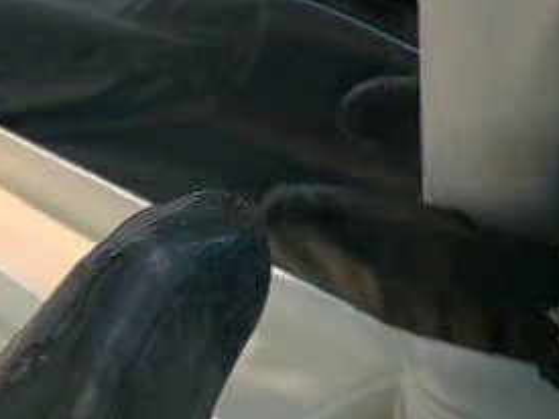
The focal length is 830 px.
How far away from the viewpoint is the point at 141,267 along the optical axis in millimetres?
78

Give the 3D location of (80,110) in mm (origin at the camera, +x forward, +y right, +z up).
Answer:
(494, -112, 57)

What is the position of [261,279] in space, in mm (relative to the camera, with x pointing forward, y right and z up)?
(100, -2, -8)

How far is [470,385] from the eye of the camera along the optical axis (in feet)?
0.609

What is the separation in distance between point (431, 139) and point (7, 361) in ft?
0.343

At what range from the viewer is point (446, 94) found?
0.143 m

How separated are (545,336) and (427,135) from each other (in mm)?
44

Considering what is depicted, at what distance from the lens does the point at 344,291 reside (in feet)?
0.570

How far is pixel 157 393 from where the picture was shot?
7.5 cm

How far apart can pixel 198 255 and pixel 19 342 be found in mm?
19

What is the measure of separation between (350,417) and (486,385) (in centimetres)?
6.1

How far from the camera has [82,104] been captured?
1.648 ft

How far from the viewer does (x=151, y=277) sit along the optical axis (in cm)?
7.8

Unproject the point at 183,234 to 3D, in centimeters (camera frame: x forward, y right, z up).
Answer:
(8.6, -0.9, -0.2)

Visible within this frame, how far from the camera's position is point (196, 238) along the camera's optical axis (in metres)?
0.087

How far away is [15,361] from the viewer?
7.0 centimetres

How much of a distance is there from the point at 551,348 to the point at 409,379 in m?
0.059
